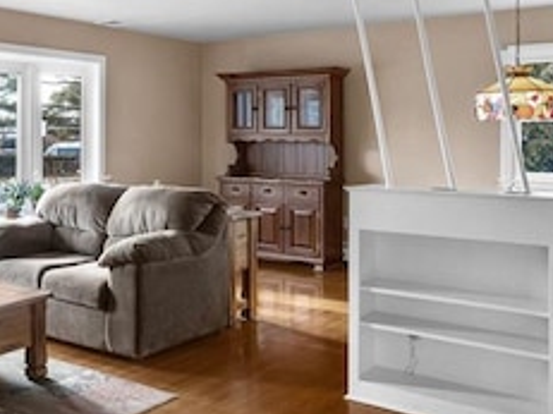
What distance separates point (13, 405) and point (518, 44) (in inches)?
198

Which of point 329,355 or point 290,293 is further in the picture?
point 290,293

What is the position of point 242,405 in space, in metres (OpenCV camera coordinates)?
(-0.19, 0.94, 3.67)

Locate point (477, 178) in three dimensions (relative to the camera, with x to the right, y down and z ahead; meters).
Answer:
(1.76, -0.29, 7.05)

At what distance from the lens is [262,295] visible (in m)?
6.13

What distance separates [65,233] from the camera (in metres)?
5.22

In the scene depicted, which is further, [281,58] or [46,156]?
[281,58]

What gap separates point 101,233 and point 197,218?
0.82 meters

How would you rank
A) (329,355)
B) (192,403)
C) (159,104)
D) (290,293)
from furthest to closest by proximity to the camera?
(159,104)
(290,293)
(329,355)
(192,403)

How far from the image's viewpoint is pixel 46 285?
4418 mm

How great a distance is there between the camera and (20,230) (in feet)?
16.3

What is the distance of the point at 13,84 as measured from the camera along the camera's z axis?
6.26m

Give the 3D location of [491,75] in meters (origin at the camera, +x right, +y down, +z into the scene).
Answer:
(1.88, -1.21, 6.91)

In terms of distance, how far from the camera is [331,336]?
497 centimetres

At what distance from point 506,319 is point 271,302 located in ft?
7.74

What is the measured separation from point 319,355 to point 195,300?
2.65 feet

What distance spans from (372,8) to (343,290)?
2.43 m

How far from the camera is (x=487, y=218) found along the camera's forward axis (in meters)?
3.54

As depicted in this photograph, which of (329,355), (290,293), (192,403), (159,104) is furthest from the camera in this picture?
(159,104)

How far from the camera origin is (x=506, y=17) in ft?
21.9

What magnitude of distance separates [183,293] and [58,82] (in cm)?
315

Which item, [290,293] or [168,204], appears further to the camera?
[290,293]

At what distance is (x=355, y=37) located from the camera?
24.5ft
